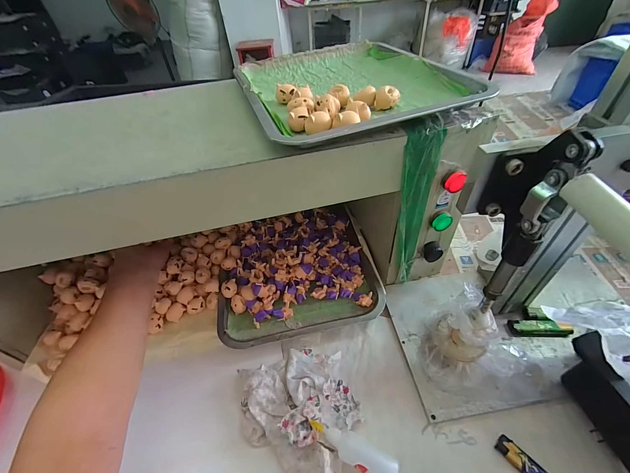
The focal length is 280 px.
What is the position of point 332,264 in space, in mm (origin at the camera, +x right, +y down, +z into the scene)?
(31, 49, 497)

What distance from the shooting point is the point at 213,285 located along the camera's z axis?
46.9cm

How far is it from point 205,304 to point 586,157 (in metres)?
0.48

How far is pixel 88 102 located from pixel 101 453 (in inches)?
18.40

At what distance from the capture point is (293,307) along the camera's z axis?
0.46 m

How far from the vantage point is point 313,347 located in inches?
16.85

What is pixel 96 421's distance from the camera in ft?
0.83

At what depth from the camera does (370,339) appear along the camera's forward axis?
433mm

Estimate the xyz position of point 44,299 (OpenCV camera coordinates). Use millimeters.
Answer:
(-430, 101, 450)

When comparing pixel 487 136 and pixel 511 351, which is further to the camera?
pixel 511 351

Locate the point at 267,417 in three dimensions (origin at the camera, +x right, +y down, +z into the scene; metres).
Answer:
(-0.060, 0.226, 0.355)

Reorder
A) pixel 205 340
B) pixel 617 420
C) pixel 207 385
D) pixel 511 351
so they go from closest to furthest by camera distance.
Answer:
1. pixel 617 420
2. pixel 511 351
3. pixel 207 385
4. pixel 205 340

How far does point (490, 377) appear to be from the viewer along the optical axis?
369 mm

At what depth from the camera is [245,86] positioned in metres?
0.38

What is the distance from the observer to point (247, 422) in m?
0.36

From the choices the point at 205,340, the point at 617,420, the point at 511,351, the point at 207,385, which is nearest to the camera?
the point at 617,420

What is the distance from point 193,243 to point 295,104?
324 millimetres

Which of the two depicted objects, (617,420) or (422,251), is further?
(422,251)

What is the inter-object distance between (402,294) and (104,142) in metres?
0.47

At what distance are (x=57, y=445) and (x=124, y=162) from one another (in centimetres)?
25.1

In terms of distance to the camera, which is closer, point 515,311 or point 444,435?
point 444,435

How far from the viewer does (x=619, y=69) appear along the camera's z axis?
0.736 ft

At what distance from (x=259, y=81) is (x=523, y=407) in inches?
23.15
